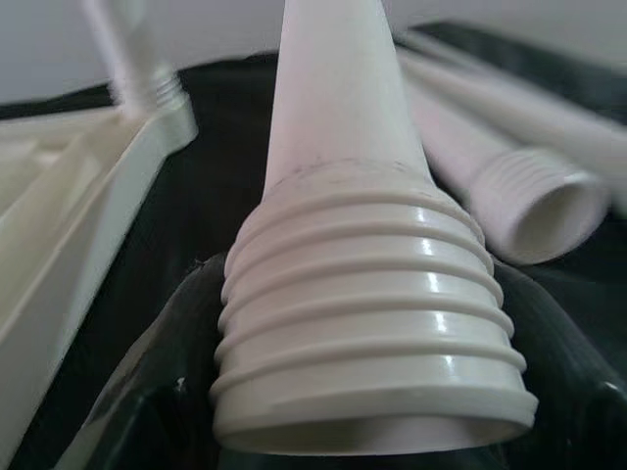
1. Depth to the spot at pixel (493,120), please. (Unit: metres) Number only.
0.177
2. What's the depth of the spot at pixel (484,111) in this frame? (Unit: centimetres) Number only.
18.3
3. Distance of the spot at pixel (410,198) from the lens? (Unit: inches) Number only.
2.4
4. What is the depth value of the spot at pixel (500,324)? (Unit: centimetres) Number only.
6.1
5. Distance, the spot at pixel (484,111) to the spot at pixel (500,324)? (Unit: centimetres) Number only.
15.0
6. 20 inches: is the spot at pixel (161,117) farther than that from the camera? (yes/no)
no
